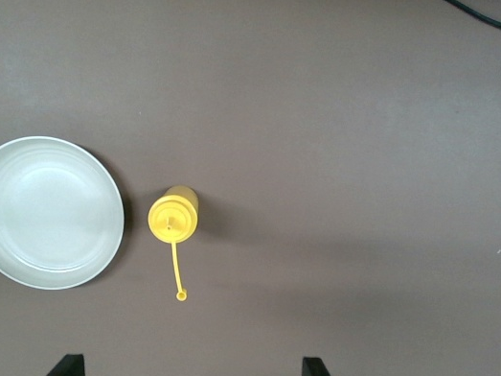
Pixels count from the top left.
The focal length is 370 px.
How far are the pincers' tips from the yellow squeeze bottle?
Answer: Roughly 8.0 in.
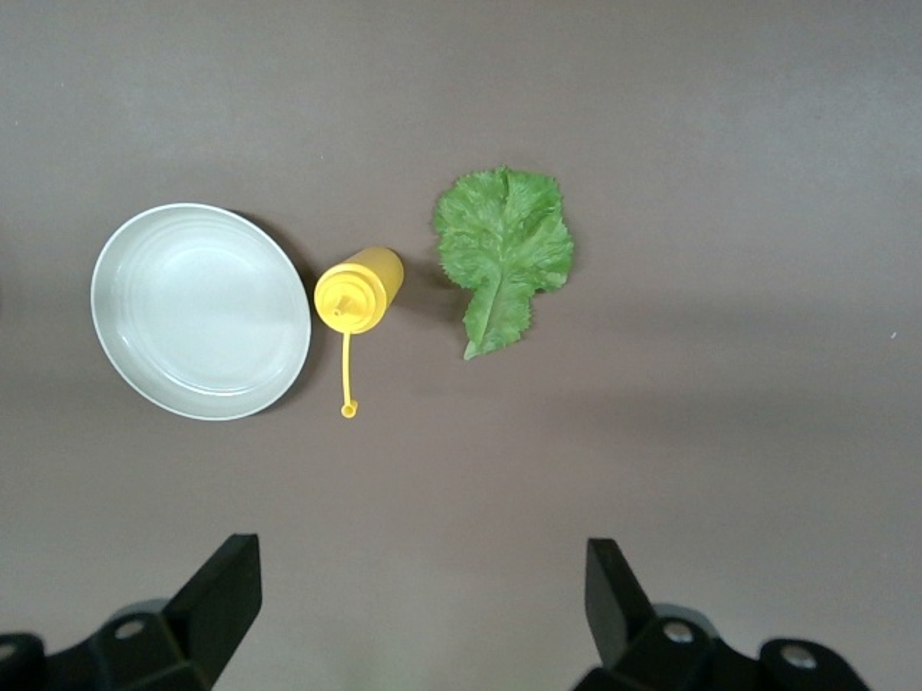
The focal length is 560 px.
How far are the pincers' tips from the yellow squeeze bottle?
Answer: Roughly 8.7 in.
